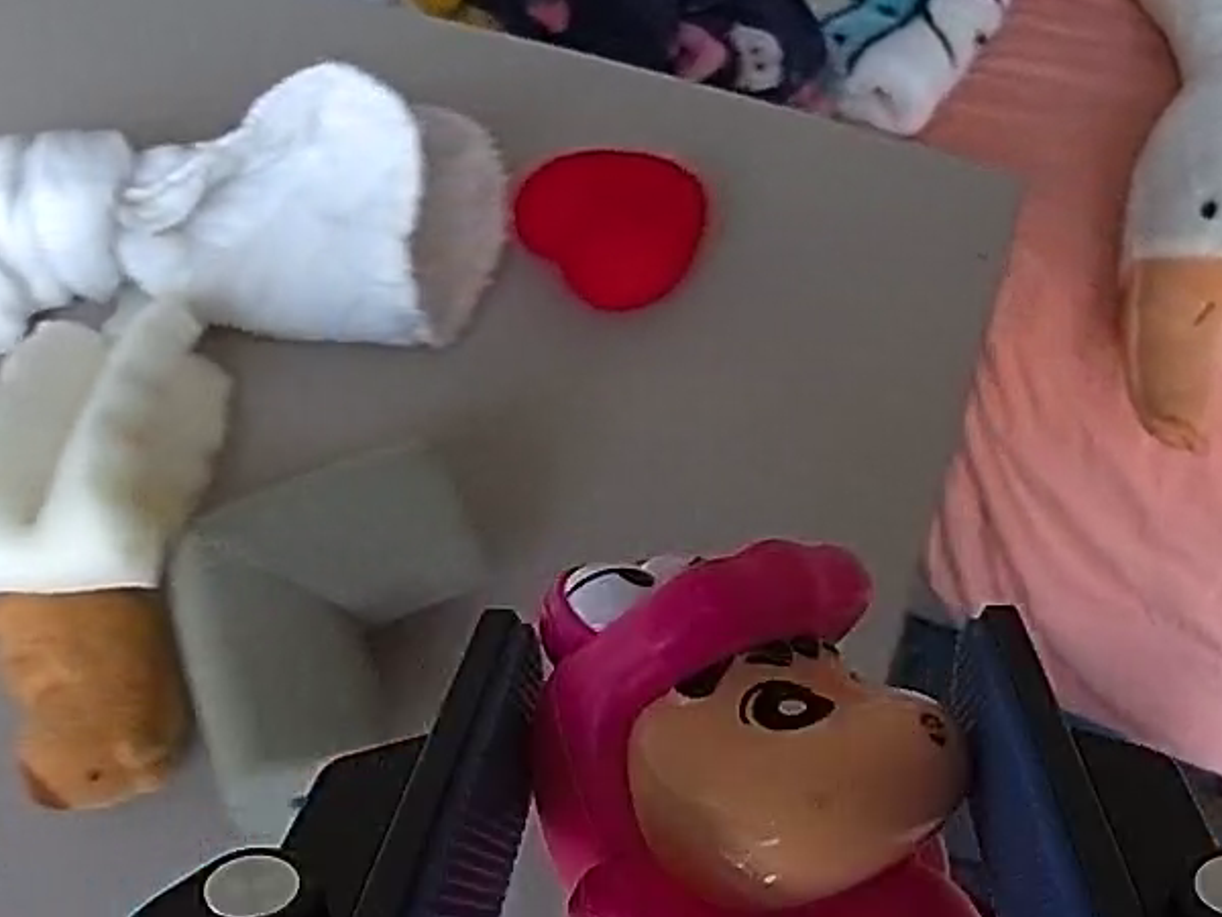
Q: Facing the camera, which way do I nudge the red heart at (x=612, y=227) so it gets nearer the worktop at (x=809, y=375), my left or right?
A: Left.
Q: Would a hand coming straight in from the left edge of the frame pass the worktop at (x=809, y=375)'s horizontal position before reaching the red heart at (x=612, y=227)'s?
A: No.
